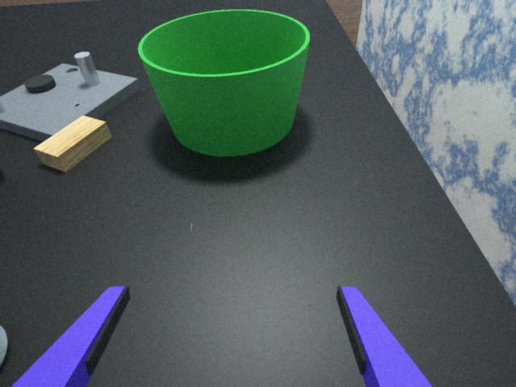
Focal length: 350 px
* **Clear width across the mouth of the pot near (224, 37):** 15.0cm
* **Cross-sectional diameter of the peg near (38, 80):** 3.3cm
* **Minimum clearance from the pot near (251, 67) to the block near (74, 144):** 6.1cm
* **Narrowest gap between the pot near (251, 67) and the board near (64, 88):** 7.6cm
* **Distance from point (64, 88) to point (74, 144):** 13.9cm
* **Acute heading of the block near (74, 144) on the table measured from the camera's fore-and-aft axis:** 29°
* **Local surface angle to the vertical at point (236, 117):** 8°
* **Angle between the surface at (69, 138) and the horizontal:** 0°
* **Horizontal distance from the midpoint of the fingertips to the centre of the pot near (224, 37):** 24.8cm
